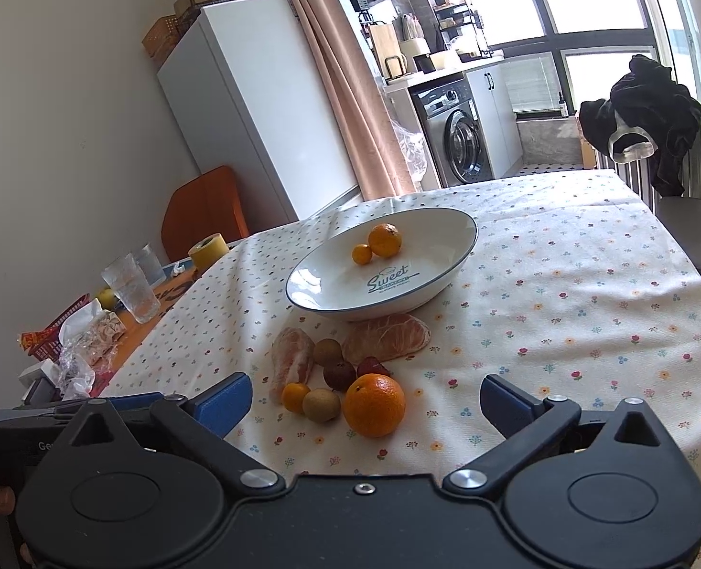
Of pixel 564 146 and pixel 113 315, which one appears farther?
pixel 564 146

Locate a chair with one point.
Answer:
[693, 234]

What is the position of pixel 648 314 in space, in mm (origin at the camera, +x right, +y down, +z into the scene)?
(227, 22, 201)

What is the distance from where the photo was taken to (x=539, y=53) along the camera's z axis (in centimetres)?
195.6

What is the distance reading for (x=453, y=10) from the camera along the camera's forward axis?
81.76 inches

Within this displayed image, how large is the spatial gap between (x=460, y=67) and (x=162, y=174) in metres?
1.70

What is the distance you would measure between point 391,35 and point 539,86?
1449mm

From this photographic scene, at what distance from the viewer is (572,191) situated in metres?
0.40

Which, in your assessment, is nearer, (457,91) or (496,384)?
(496,384)

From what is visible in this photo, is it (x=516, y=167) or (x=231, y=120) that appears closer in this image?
(x=231, y=120)

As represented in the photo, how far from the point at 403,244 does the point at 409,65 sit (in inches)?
75.12

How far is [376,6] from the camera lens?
2.16 metres

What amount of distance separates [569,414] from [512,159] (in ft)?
8.89

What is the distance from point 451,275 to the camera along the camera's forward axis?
11.31 inches

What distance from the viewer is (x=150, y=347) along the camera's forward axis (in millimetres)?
480

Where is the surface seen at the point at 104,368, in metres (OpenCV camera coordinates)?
(-0.418, 0.139, 0.487)

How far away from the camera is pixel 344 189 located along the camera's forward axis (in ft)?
4.36

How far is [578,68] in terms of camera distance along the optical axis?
6.062ft
